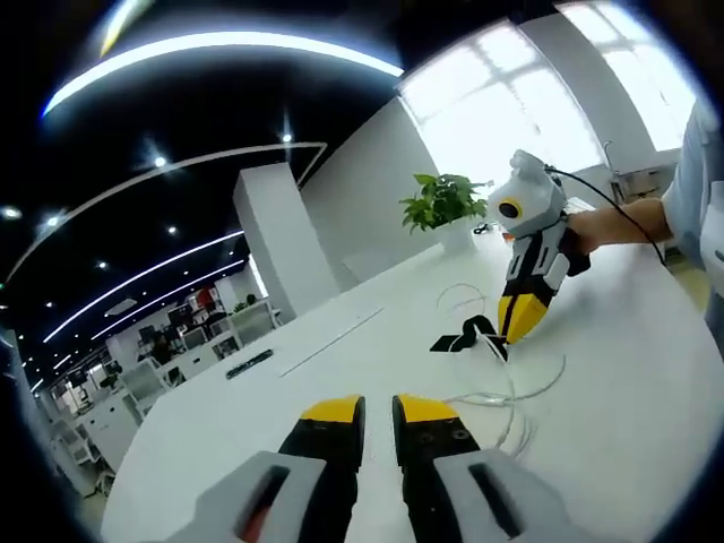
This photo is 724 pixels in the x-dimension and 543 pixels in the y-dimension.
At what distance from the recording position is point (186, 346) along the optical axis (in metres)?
2.61

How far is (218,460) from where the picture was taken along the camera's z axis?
0.18 m

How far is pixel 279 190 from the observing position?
2.67 meters

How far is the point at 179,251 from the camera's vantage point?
3.60m

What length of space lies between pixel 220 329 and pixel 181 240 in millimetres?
2340

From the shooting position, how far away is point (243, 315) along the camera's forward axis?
1.87 m

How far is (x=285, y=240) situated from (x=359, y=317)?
2359 millimetres

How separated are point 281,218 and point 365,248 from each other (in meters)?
1.23

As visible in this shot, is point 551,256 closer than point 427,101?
Yes

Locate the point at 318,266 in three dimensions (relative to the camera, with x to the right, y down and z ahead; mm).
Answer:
(-666, -234, 2847)

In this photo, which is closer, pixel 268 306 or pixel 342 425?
pixel 342 425

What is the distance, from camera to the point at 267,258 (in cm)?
256.4

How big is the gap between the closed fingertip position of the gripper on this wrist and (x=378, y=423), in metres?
0.10

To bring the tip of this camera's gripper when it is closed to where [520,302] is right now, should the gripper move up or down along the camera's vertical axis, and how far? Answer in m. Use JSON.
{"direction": "up", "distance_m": 0.034}

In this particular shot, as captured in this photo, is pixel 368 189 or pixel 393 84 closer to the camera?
pixel 393 84

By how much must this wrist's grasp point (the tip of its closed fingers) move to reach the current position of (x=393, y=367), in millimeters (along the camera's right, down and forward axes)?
(27, 50, 158)

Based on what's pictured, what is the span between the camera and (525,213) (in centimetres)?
21.5

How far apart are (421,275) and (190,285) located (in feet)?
17.42

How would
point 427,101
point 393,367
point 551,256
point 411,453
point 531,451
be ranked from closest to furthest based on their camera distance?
point 411,453 < point 531,451 < point 551,256 < point 393,367 < point 427,101

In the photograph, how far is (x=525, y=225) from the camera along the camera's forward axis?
0.749 ft

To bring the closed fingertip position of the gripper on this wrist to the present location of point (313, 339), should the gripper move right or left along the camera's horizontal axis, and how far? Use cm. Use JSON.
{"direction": "left", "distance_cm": 13.9}

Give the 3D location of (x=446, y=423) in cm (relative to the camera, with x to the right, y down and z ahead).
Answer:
(2.8, 5.4, 7.9)

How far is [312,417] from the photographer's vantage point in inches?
3.20

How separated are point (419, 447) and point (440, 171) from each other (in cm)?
255.4

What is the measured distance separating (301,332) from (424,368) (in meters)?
0.52

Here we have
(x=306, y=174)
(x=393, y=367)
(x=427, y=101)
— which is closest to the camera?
(x=393, y=367)

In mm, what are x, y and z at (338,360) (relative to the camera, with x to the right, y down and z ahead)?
(-56, 121, 373)
